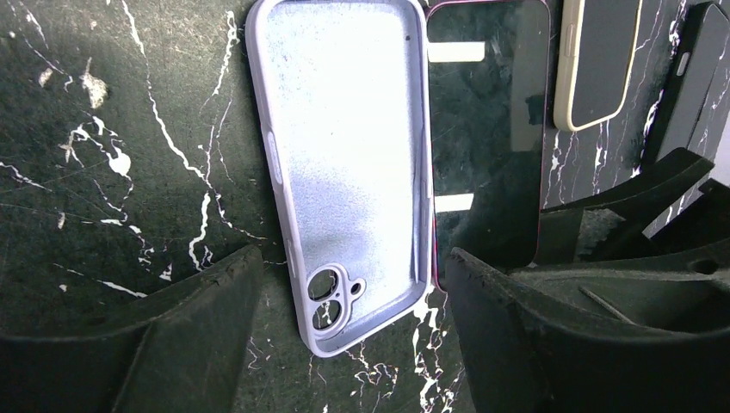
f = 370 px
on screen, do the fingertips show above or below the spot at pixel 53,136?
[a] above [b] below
[b]
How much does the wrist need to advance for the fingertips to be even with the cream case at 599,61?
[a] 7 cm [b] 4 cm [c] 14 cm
[c]
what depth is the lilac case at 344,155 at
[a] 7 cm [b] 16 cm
[b]
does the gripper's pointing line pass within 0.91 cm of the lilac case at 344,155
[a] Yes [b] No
[b]
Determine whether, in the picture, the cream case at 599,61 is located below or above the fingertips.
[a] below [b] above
[b]
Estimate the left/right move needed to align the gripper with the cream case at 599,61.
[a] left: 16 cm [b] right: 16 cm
[b]
